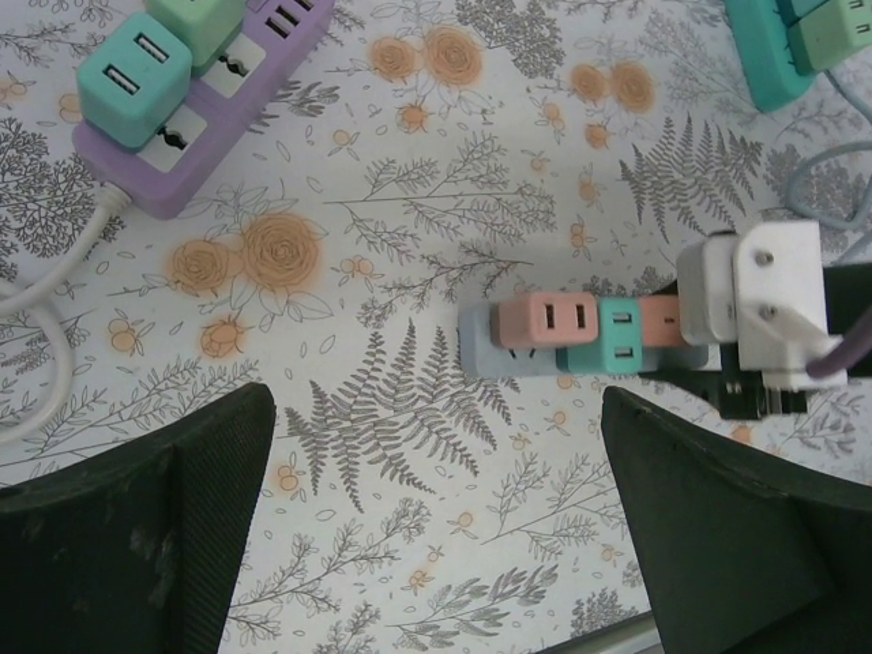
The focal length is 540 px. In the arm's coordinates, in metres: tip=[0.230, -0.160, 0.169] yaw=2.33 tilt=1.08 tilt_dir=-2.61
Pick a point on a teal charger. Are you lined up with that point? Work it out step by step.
Teal charger: at (134, 79)
Where the gripper would land if lowered vertically: (327, 407)
Offset right in the picture ≈ -0.095 m
Offset up in the picture ≈ 0.122 m
Picture right, in the arm's axes = (cos(yaw), sin(yaw)) = (cos(2.33), sin(2.33)) = (-0.688, 0.725)
Picture up, in the arm's axes = (-sin(yaw), cos(yaw)) = (-0.725, -0.688)
Move = offset right × picture right + offset up × picture up = -0.095 × (-0.688, 0.725) + 0.122 × (-0.725, -0.688) = (-0.023, -0.153) m
Target = tip + move = (0.230, -0.160) + (-0.023, -0.153) = (0.207, -0.313) m
Distance to move = √((-0.023)² + (-0.153)²) = 0.155 m
Lined up (within 0.02 m)? 0.155 ≥ 0.02, so no
